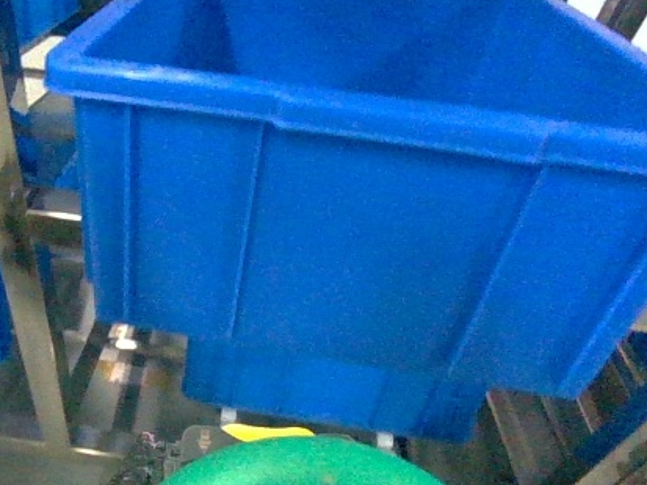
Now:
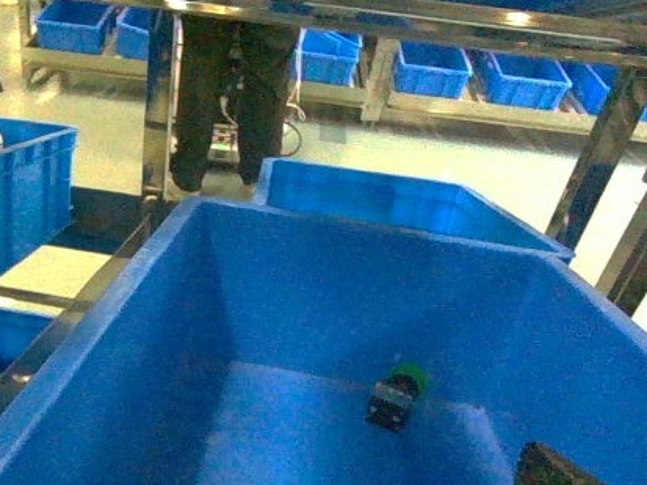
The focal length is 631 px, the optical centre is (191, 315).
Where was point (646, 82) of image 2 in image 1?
out of view
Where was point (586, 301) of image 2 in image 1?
[540, 5]
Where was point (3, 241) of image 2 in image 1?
[21, 11]
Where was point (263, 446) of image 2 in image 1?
hidden
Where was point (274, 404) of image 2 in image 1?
hidden
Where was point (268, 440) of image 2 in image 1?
hidden
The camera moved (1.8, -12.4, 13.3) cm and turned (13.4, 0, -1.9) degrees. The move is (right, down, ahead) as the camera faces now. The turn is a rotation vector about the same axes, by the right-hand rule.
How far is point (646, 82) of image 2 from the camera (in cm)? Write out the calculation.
Same point in image 1: out of view, so can't triangulate
Depth by eye ≈ 83.8 cm
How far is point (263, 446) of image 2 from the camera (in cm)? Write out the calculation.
Same point in image 1: hidden, so can't triangulate
Depth by eye ≈ 54.5 cm
